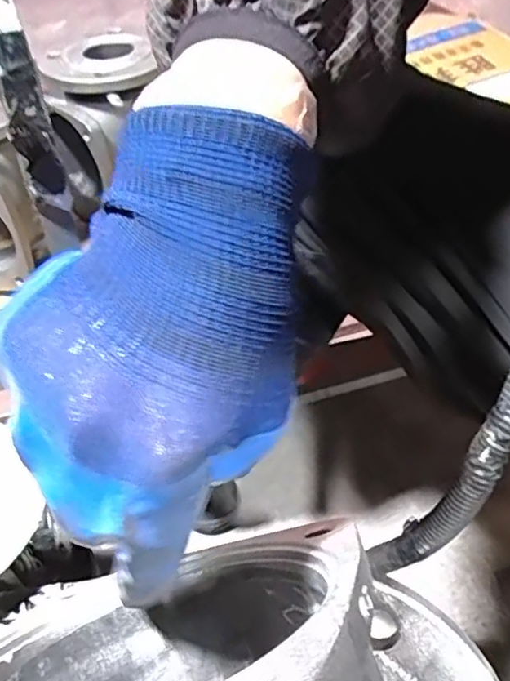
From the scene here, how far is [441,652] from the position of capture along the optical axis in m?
0.24

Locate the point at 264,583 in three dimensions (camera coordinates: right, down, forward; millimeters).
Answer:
(4, 99, 246)

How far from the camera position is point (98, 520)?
0.612 feet

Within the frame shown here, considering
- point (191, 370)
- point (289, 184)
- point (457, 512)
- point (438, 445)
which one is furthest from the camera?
point (438, 445)

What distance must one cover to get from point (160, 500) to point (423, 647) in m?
0.14

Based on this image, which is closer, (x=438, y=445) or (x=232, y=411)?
(x=232, y=411)

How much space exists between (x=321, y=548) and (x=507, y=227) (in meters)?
0.21

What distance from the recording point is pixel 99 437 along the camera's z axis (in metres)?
0.17

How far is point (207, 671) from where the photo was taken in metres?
0.25

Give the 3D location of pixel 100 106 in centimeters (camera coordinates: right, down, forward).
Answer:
(-19.1, -28.4, 79.8)

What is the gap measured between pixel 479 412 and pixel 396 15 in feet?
0.89

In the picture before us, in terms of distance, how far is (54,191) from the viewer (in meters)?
0.21

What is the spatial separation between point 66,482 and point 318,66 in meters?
0.16

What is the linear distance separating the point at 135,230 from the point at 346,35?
98mm

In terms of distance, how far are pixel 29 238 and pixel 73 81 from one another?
19.0 cm

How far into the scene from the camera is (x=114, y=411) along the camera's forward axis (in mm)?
171

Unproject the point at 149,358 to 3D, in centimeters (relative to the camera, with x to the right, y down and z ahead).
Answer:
(-3.0, 0.5, 17.6)

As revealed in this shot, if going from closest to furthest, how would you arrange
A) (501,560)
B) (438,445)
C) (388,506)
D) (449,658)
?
(449,658) < (501,560) < (388,506) < (438,445)

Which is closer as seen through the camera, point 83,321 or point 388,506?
point 83,321

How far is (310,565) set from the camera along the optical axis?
0.22 metres

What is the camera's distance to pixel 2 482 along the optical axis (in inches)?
16.51

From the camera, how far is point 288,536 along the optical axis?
245 millimetres
